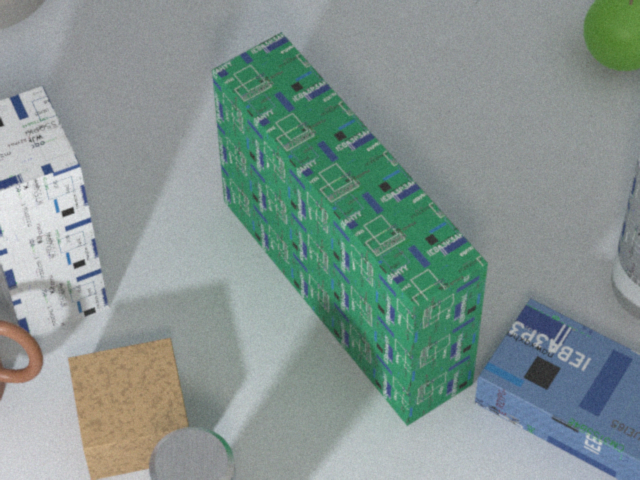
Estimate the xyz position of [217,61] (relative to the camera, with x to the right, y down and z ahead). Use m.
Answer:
(-0.083, -0.144, 1.477)

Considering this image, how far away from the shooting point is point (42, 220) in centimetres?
122.9

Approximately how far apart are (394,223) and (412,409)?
0.154 m

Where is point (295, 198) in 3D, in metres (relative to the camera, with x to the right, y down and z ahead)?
(-0.017, -0.028, 1.252)

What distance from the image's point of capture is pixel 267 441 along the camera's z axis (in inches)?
50.71

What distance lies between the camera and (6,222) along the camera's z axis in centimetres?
121.4

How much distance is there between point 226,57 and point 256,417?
0.329 metres

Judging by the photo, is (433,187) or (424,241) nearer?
(424,241)

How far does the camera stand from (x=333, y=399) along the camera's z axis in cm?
130.6

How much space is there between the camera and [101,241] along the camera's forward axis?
138.2 centimetres

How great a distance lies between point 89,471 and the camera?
49.60 inches

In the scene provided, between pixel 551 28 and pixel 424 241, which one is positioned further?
pixel 551 28

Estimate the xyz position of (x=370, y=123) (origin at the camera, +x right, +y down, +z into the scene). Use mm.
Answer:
(40, -92, 1441)

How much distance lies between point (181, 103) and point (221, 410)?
0.912 ft

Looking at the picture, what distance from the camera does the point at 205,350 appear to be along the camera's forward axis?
4.361 ft

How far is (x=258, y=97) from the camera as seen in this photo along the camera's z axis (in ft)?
4.108

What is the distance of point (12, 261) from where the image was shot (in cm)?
125.1

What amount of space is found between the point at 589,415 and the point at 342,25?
417mm

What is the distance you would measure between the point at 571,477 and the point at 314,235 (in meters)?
0.245

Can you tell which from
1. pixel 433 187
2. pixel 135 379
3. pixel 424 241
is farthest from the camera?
pixel 433 187

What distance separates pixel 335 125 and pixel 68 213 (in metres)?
0.189

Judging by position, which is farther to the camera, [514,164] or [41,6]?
[41,6]

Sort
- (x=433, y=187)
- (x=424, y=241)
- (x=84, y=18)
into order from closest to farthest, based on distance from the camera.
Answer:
(x=424, y=241) < (x=433, y=187) < (x=84, y=18)
